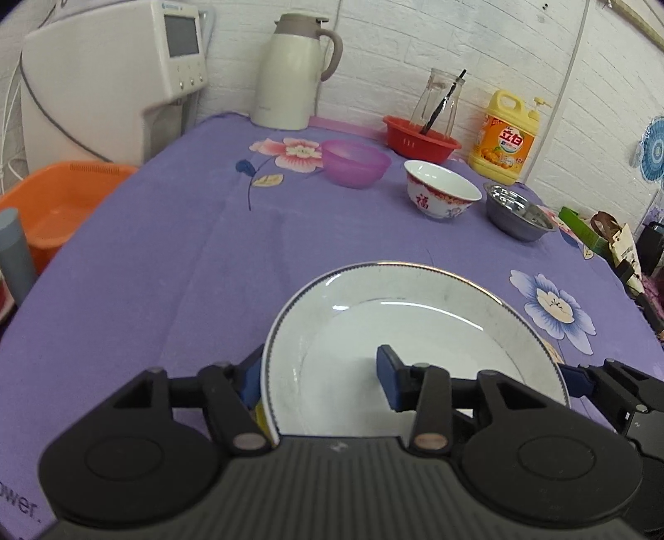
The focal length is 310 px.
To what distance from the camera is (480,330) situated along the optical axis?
19.3cm

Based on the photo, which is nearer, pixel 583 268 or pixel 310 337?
pixel 310 337

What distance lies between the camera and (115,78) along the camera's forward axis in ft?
1.201

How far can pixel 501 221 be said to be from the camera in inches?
16.70

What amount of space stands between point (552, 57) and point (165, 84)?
969mm

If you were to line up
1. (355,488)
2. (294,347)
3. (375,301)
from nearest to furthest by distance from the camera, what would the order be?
(355,488) → (294,347) → (375,301)

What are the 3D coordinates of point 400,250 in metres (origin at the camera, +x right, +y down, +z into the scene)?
(0.059, -0.027, 0.316)

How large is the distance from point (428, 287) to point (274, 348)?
0.113 metres

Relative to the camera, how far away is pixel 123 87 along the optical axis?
1.260 feet

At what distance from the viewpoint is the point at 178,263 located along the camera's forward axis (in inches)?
8.80

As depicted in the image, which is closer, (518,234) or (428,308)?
(428,308)

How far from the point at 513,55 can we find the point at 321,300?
2.833 feet

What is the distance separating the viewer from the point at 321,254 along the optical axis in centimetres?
27.9

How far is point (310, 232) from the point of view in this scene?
0.301 m

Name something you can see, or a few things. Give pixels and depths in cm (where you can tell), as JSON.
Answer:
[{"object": "water dispenser", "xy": [112, 79]}, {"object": "purple bowl", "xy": [355, 162]}, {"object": "white thermos jug", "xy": [291, 71], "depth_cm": 50.5}, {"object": "yellow detergent bottle", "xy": [504, 137], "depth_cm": 63.0}, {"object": "orange basin", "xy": [54, 208]}, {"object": "red-patterned white bowl", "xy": [442, 189]}]

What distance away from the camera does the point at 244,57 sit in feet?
1.872

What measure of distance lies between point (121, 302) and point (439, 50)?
2.640ft

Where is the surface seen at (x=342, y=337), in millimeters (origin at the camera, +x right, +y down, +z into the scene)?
(0, 33, 169)
